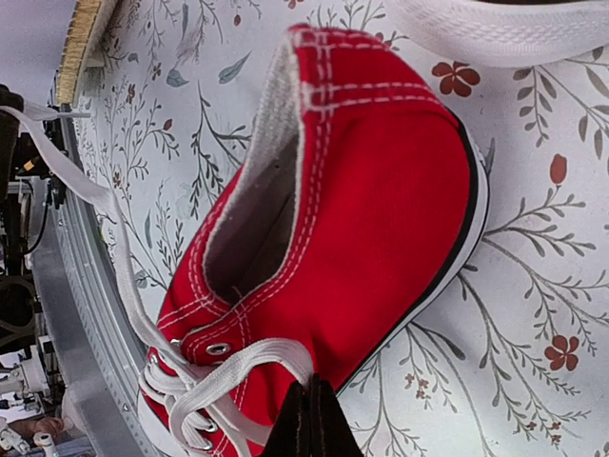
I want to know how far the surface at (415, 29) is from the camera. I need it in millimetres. 78
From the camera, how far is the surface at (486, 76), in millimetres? 92
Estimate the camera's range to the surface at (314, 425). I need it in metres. 0.069
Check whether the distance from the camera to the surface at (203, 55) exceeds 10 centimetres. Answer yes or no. Yes.
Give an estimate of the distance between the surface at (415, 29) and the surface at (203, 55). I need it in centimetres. 14.7
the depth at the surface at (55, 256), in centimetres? 42.7
